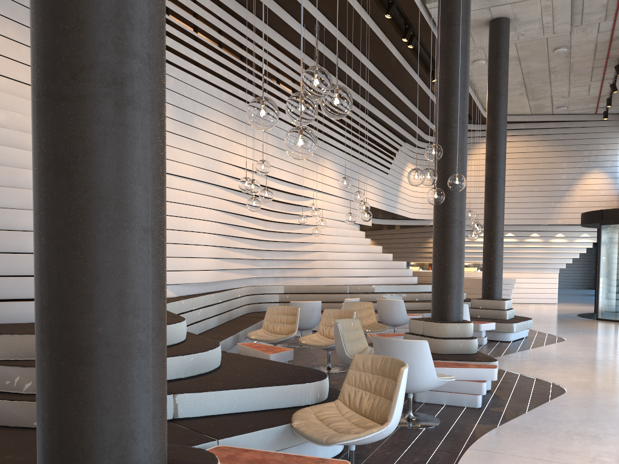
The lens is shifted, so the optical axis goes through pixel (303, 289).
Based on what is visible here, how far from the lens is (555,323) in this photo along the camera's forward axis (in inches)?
496

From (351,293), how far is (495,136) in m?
4.18

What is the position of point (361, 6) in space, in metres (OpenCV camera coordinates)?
(1.02, -5.01, 9.43)

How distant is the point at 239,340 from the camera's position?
7729 mm

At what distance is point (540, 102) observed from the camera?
15628mm

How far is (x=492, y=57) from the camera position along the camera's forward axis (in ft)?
33.1

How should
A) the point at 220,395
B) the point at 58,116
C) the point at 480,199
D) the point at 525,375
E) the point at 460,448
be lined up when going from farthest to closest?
the point at 480,199, the point at 525,375, the point at 460,448, the point at 220,395, the point at 58,116

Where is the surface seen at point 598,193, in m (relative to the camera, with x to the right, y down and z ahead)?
(9.37, -3.05, 16.94)

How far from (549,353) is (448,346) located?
321 centimetres

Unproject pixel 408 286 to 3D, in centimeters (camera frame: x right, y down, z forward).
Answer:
(237, -7, 1196)

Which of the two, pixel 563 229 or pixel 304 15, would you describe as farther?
pixel 563 229

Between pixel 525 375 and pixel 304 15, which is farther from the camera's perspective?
pixel 304 15

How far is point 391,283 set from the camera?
12.1m

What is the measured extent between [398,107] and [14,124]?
1143 centimetres

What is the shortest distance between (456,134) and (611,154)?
13.5 metres

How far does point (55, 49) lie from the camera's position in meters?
1.42

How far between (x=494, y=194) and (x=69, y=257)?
9.85 meters

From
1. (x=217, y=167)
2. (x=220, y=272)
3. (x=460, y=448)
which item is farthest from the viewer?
(x=220, y=272)

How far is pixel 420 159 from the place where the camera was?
1780 centimetres

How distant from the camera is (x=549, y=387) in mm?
6050

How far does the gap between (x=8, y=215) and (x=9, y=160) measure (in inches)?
22.3

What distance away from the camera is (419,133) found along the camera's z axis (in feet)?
54.3

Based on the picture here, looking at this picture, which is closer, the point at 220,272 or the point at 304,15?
the point at 220,272
